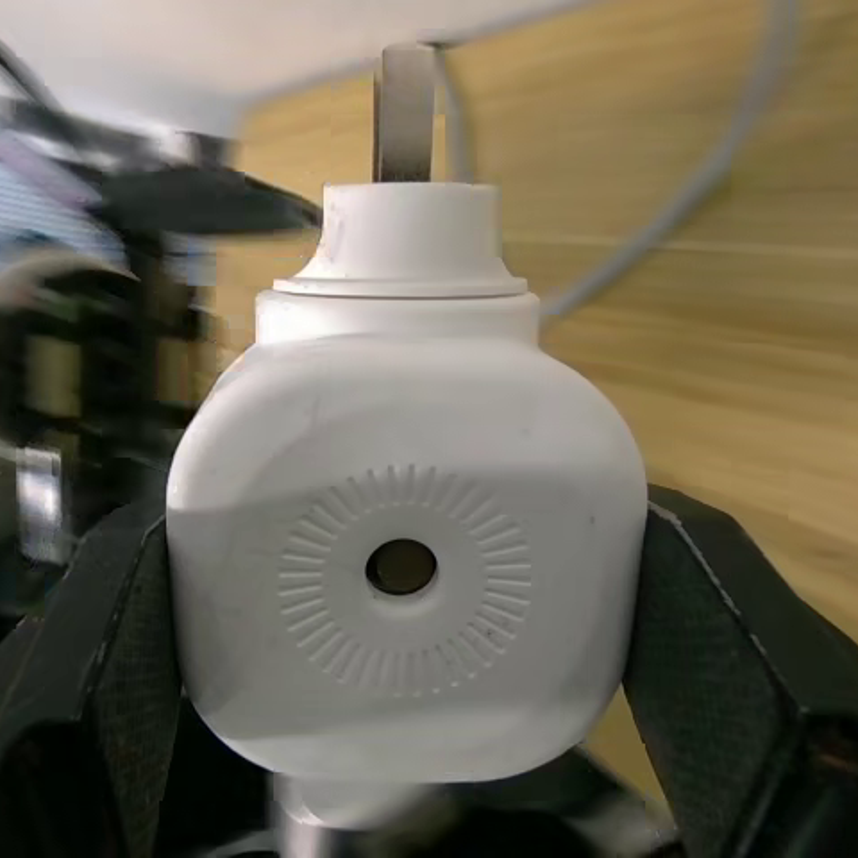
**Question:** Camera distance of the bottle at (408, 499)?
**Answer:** ~3.0 in.

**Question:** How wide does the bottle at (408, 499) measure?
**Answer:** ~2.1 in.

